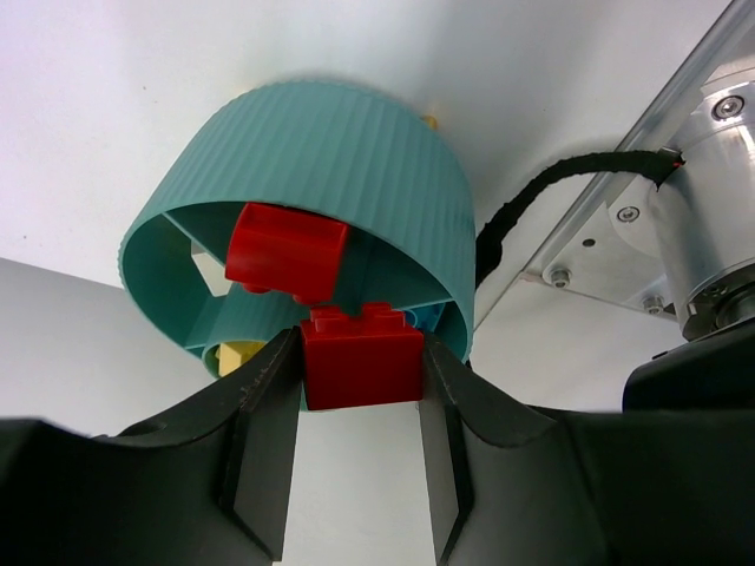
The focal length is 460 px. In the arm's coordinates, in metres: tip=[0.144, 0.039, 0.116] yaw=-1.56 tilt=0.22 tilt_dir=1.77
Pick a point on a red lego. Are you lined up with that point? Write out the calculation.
Red lego: pixel (362, 360)
Spot straight below the gripper: (361, 341)
Gap right in the picture ≈ 0.005 m
Gap up in the picture ≈ 0.014 m (as if seen from straight overhead; perspective puts the point's pixel below the landing spot)
Picture right, in the arm's axes = (cos(yaw), sin(yaw)) = (cos(-1.56), sin(-1.56)) = (0.011, -1.000)
Picture up, in the arm's axes = (-sin(yaw), cos(yaw)) = (1.000, 0.011)
Move = gap right · picture right + gap up · picture up = 0.005 · (0.011, -1.000) + 0.014 · (1.000, 0.011) = (0.014, -0.005) m
Target = tip + move = (0.144, 0.039) + (0.014, -0.005) = (0.158, 0.034) m
Distance to move = √(0.014² + (-0.005)²) = 0.015 m
Lined up (within 0.02 m)? 0.015 < 0.02, so yes
